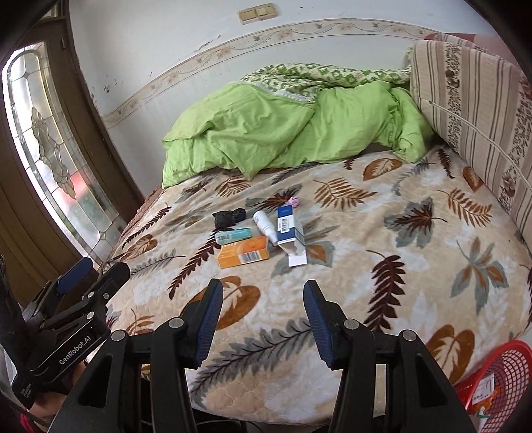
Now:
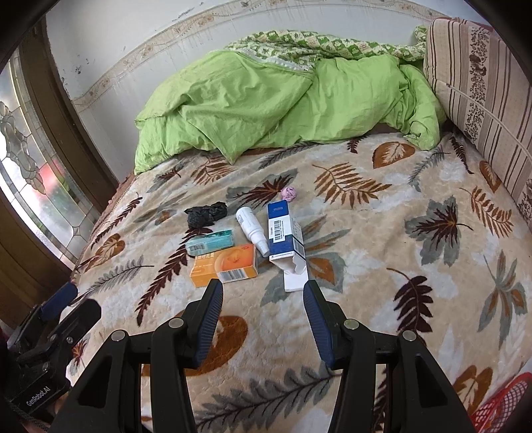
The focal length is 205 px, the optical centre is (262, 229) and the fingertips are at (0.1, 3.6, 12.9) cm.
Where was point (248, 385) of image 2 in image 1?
[259, 333]
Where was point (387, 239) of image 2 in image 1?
[368, 231]
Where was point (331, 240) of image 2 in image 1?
[324, 233]
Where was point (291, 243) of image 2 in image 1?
[293, 232]
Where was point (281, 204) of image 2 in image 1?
[287, 208]
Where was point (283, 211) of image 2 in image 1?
[288, 212]
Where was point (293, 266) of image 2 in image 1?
[295, 249]
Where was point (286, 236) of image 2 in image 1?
[290, 228]
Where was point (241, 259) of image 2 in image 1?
[256, 245]
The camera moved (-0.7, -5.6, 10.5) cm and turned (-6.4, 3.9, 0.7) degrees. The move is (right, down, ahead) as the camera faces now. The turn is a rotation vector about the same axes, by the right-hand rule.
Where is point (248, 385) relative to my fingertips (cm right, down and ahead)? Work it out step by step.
In image 1: (259, 333)
Lens distortion: too large to triangulate
Estimated depth ≈ 18.4 cm
Right of the camera ≈ -1.5 cm
Down from the camera ≈ 17.8 cm
Offset = (right, down, depth) - fingertips = (-1.5, 17.8, 18.4) - (0.1, 3.6, 12.9) = (-1.6, 14.2, 5.5) cm
Between the fingers? no
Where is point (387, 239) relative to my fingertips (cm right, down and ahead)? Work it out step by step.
In image 1: (368, 231)
Lens distortion: too large to triangulate
Estimated depth ≈ 26.7 cm
Right of the camera ≈ 19.0 cm
Down from the camera ≈ 1.6 cm
Offset = (right, down, depth) - fingertips = (19.0, 1.6, 26.7) - (0.1, 3.6, 12.9) = (18.9, -2.0, 13.8) cm
Between the fingers? no
